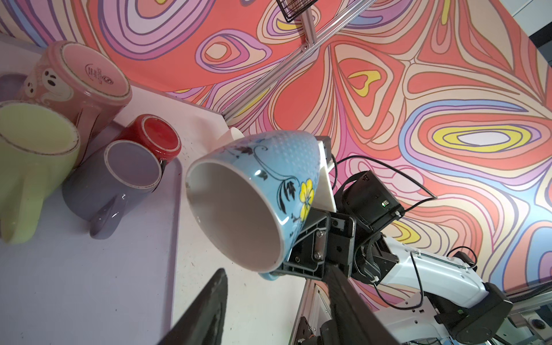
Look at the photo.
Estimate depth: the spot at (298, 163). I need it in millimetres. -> Roughly 127 millimetres.
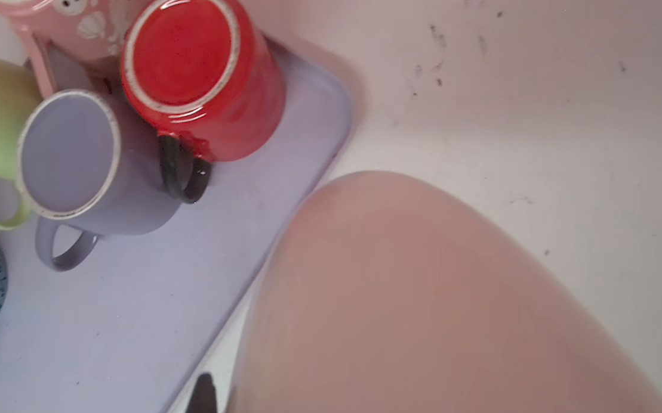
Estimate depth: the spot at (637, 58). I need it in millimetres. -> Roughly 279 millimetres.
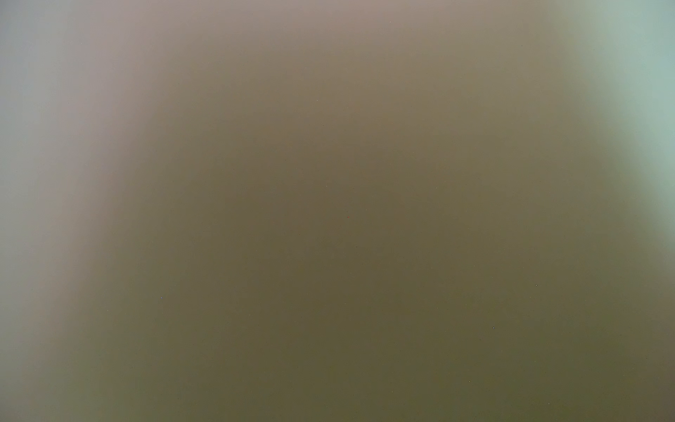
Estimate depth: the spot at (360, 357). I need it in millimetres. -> Roughly 41 millimetres.
